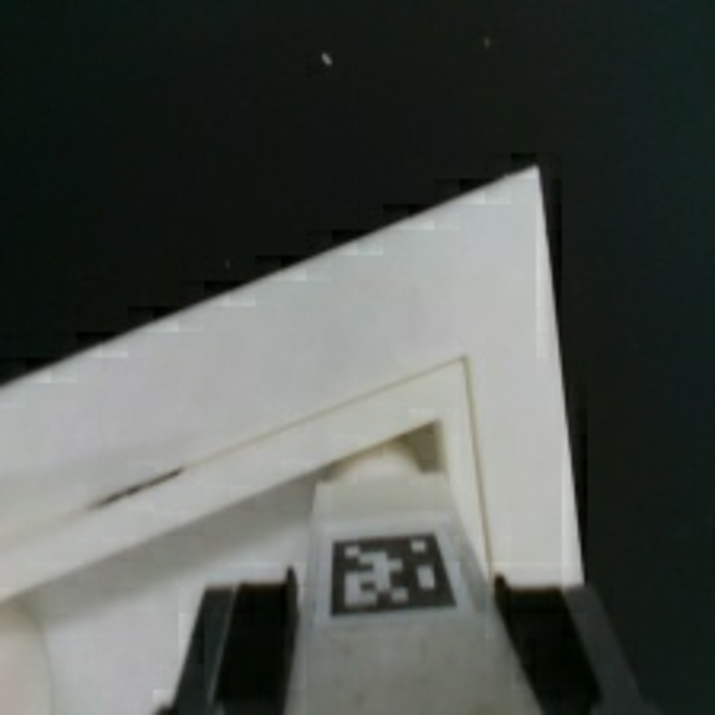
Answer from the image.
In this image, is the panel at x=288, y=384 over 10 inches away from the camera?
No.
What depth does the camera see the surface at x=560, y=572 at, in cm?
12.1 centimetres.
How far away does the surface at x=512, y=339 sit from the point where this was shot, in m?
0.116 metres.
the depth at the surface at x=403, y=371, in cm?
11.7 centimetres.
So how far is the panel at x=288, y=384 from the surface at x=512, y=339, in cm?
5.2 centimetres.
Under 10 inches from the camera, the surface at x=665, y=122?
Yes.
